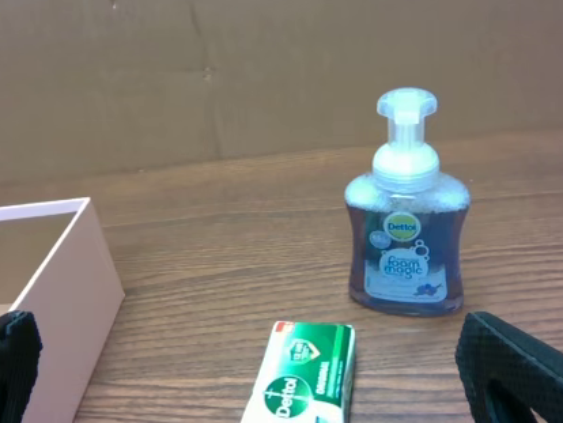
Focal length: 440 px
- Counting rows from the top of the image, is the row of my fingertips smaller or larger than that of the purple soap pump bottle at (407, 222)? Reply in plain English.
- The row number is larger for the fingertips.
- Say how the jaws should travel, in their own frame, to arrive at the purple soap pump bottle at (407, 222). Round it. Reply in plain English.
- In the gripper frame, the offset from the fingertips to the purple soap pump bottle at (407, 222) is 10 centimeters to the right, 7 centimeters down and 17 centimeters forward.
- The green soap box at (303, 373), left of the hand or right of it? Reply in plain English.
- To center on the green soap box at (303, 373), the arm must translate right.
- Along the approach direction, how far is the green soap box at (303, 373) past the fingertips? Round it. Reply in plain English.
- In the gripper's forward direction, the gap from the tips to the green soap box at (303, 373) measures 12 centimeters.
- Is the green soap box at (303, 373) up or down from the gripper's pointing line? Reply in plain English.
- In the gripper's own frame, the vertical direction toward the green soap box at (303, 373) is down.
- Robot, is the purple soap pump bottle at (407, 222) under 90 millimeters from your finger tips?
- no
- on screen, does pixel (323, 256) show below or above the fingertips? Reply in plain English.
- Pixel (323, 256) appears above the fingertips in the photo.
